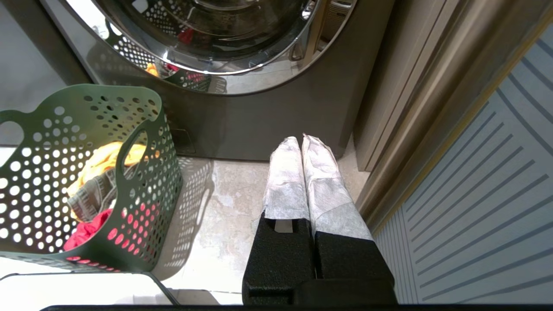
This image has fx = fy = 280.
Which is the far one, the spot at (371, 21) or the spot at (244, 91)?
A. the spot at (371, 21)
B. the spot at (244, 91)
B
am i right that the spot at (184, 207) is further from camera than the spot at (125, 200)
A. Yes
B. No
A
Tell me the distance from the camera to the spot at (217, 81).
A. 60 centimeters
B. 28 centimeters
A
